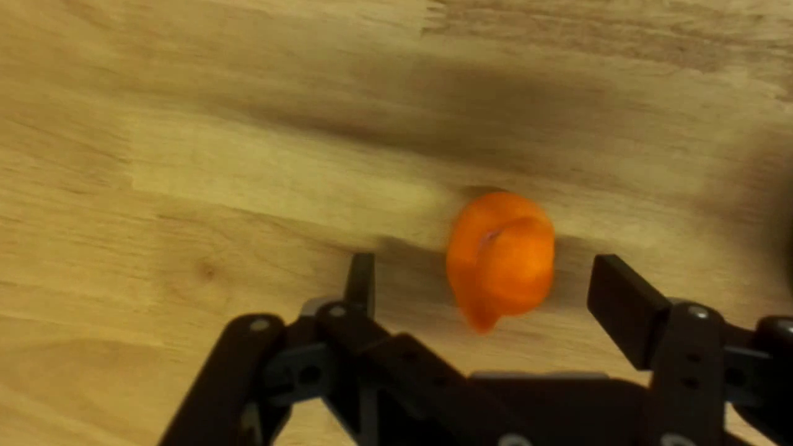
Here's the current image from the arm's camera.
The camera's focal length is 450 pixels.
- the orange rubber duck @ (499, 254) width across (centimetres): 4
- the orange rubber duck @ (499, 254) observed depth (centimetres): 15
